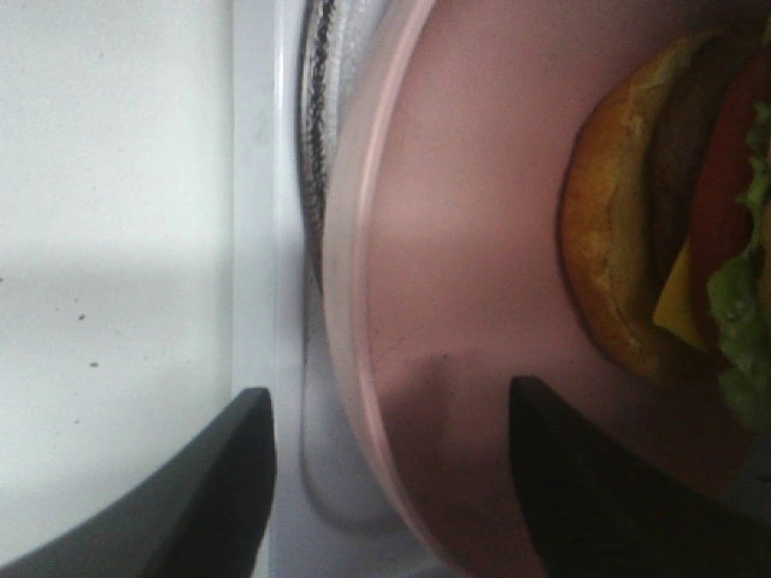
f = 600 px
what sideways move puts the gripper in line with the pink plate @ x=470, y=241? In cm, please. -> Right: 2.4 cm
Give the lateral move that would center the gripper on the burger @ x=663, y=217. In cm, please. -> Right: 7.8 cm
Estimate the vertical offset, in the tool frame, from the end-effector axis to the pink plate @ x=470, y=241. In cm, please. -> Up: 1.9 cm
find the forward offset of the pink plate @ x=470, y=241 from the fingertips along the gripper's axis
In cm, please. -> Approximately 5.7 cm
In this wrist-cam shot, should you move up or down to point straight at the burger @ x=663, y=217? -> Up
